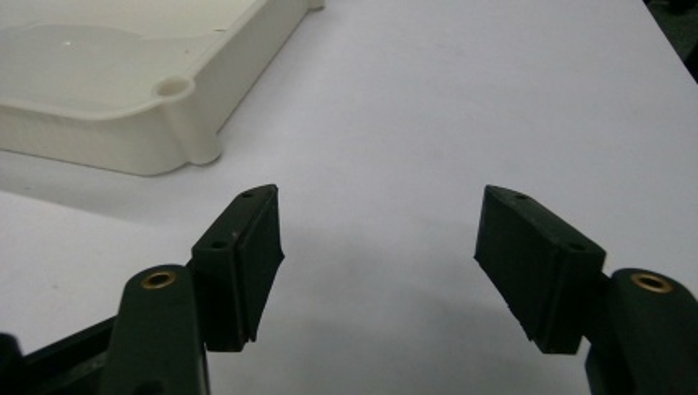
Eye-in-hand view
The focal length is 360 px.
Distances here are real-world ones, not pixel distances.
How much is the distance from the spot at pixel <22, 214> to the spot at pixel <88, 213>?

About 2.9 cm.

Quick one: depth of the spot at pixel <502, 35>?

Roughly 22.6 cm.

What is the distance between the camera and the spot at pixel <25, 65>?

Around 22.9 cm.

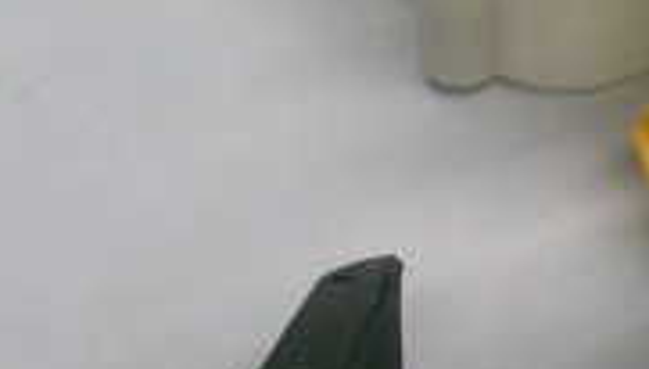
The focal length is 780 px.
How much is the distance from the spot at pixel <259, 334> to the spot at pixel <73, 8>?

About 9.4 cm.

Quick one: depth of the spot at pixel <120, 163>?

Roughly 15.2 cm.

What is the distance between the camera and the spot at pixel <138, 173>?

Around 15.0 cm.

